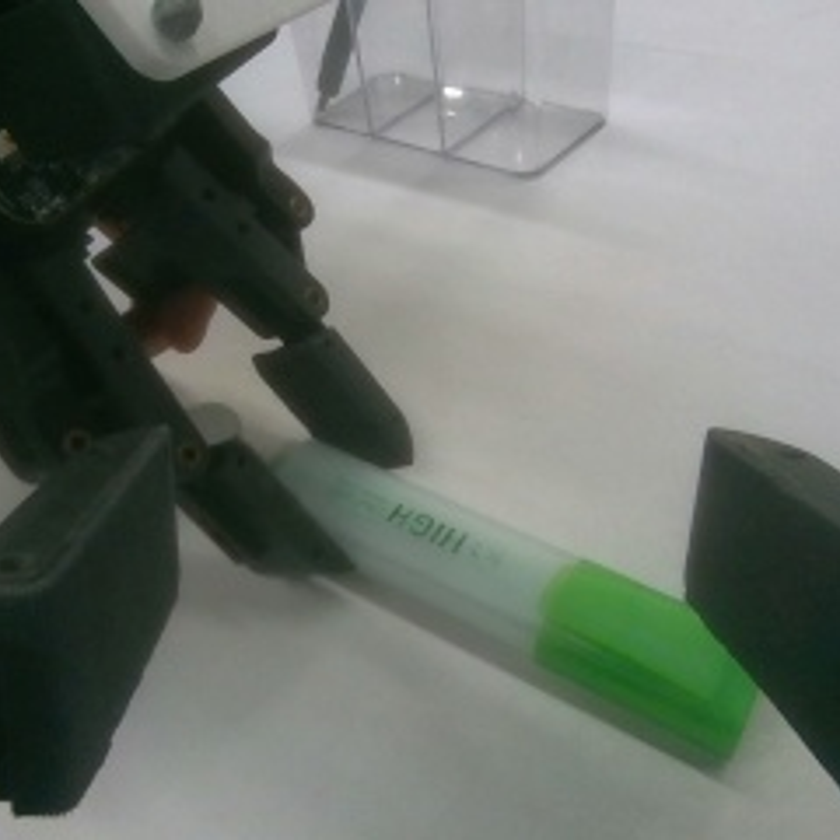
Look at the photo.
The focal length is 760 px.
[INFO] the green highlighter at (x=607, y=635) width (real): 2.3 centimeters.
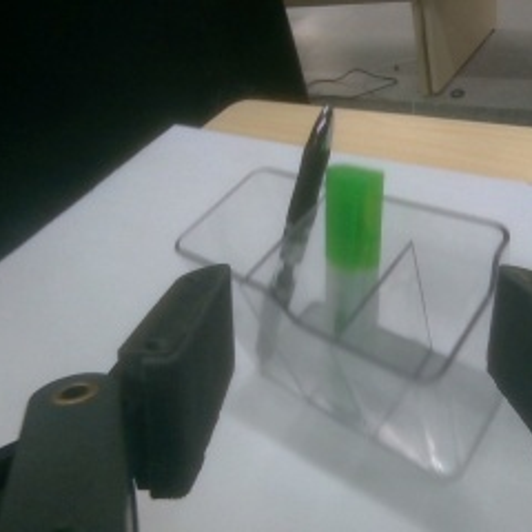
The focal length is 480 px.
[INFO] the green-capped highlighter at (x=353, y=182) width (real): 2.2 centimeters.
